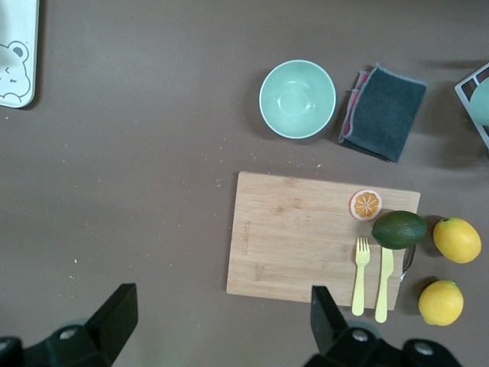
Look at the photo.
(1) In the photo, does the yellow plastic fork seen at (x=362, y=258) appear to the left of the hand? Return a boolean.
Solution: False
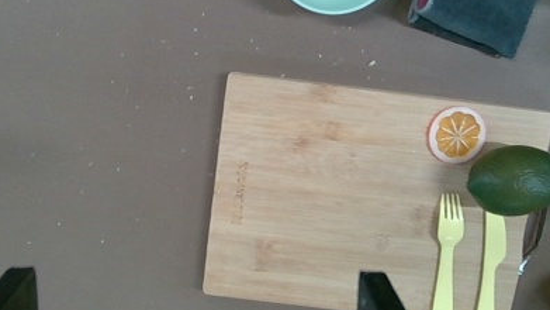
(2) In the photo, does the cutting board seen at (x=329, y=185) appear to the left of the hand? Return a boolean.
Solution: False
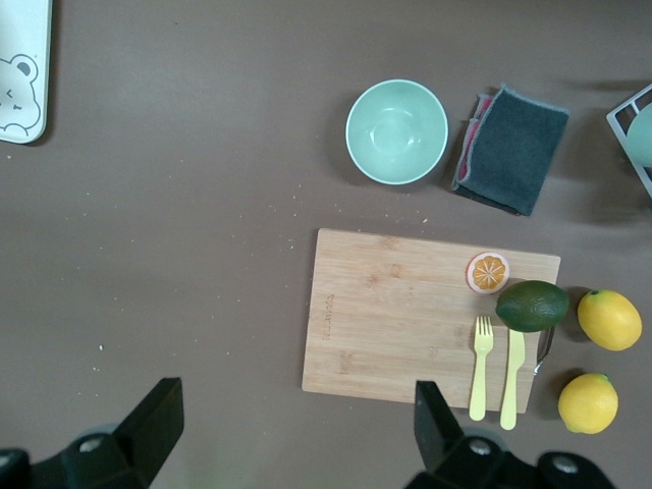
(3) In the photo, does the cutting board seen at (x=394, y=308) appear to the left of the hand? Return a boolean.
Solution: False
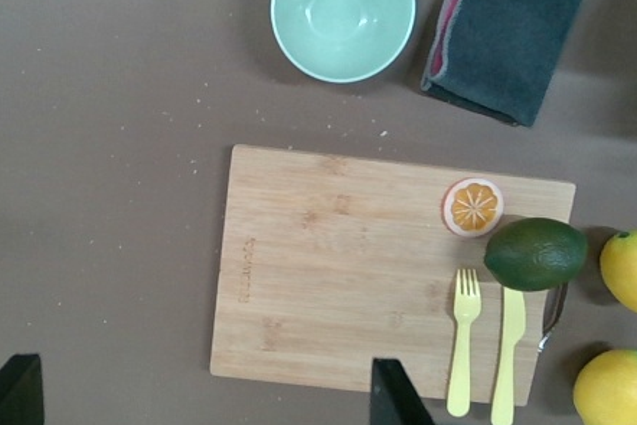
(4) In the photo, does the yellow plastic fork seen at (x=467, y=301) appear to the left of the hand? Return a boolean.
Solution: False
